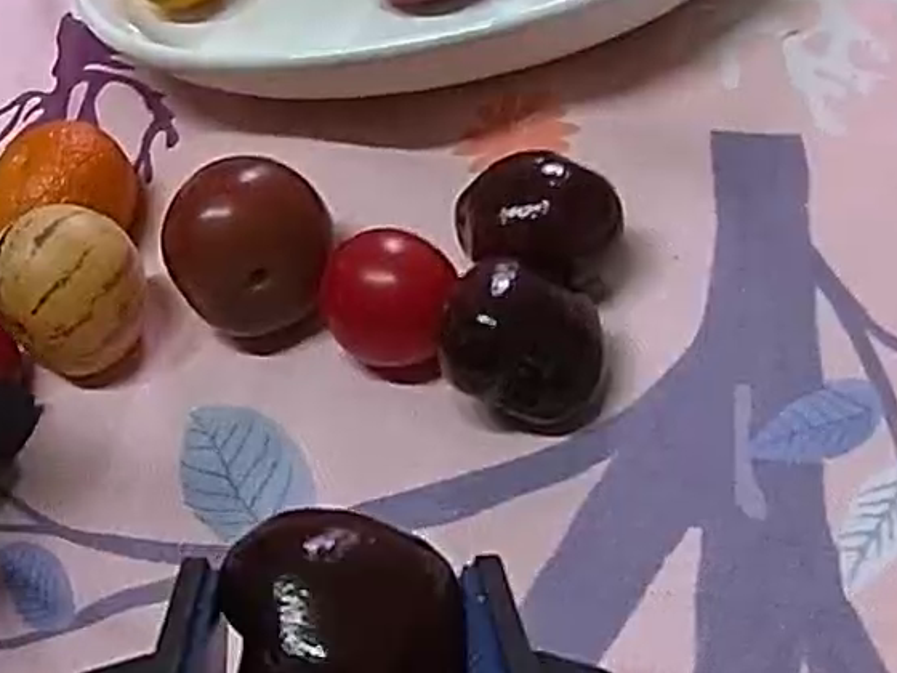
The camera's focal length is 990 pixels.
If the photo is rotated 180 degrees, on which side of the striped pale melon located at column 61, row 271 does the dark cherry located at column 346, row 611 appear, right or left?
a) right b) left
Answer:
b
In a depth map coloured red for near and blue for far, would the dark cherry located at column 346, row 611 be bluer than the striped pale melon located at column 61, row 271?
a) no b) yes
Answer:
a
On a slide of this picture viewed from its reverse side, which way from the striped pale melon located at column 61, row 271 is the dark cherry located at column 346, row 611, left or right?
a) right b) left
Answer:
b
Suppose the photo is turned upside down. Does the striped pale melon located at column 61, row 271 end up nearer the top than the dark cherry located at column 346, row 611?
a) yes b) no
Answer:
b
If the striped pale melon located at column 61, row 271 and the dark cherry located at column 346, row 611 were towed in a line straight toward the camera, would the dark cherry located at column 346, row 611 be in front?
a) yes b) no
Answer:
a
